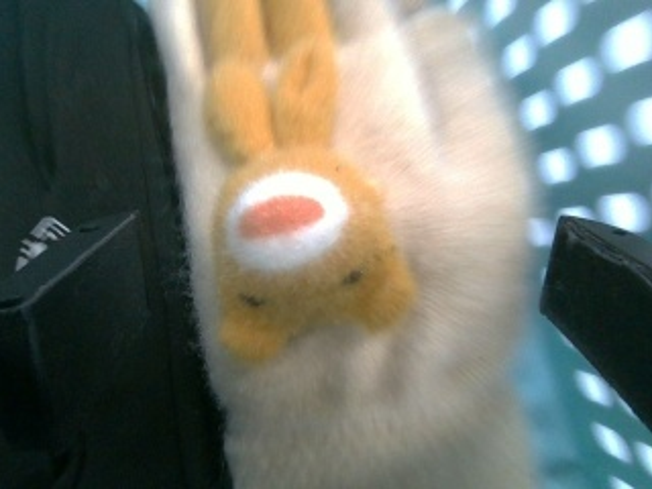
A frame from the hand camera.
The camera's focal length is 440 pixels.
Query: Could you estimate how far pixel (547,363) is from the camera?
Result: 12.8 cm
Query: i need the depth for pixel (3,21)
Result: 11.0 cm
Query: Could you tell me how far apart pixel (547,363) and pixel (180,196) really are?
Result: 11.2 cm
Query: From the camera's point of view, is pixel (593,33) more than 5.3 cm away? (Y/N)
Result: Y
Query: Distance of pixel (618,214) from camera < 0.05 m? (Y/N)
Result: N
